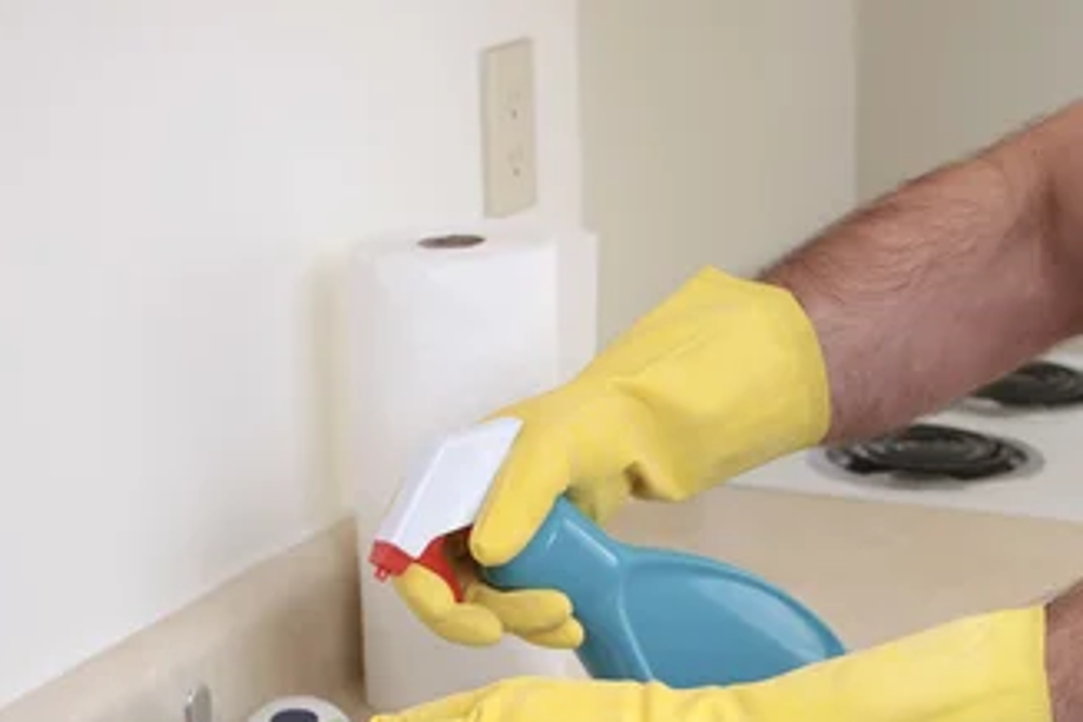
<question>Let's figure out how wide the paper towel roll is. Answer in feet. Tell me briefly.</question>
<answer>0.3 ft</answer>
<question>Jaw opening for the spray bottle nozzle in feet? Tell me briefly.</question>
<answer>Looks like 0.1 ft.</answer>
